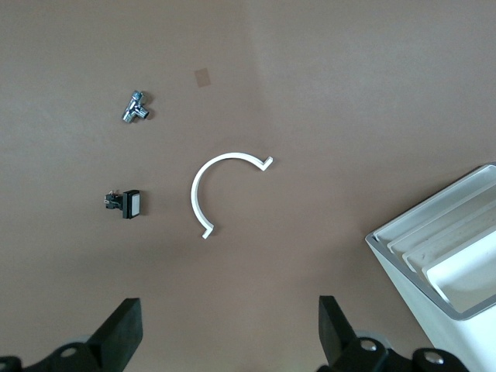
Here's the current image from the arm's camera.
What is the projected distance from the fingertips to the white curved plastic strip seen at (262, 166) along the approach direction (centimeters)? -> 39.9 centimeters.
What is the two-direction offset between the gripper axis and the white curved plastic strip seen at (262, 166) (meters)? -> Right 0.032 meters, up 0.070 meters.
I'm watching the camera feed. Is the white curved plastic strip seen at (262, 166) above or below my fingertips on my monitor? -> Above.
